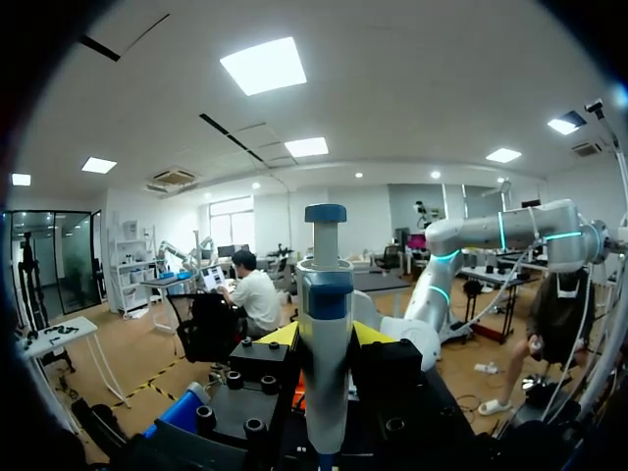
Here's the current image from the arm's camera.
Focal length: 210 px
What is the depth value of the point at (x=184, y=103)? Round it. Answer in a sentence.
Its depth is about 1.3 metres.
What is the depth value of the point at (x=469, y=120)? Round it. Answer in a sentence.
Its depth is about 1.8 metres.
What is the depth value of the point at (x=297, y=230)? Round it. Answer in a sentence.
Its depth is about 5.3 metres.
What is the depth value of the point at (x=235, y=92)? Round it. Answer in a sentence.
Its depth is about 1.4 metres.
What is the depth value of the point at (x=287, y=189)? Round it. Answer in a sentence.
Its depth is about 5.2 metres.
What is the depth value of the point at (x=473, y=356)? Round it. Answer in a sentence.
Its depth is about 1.4 metres.
What's the camera's distance to the point at (x=235, y=236)? Round it. Answer in a sentence.
It's roughly 5.5 metres from the lens.
need distance the point at (x=235, y=92) to the point at (x=297, y=230)
Round it. Answer in a sentence.
It comes to 4.0 metres.
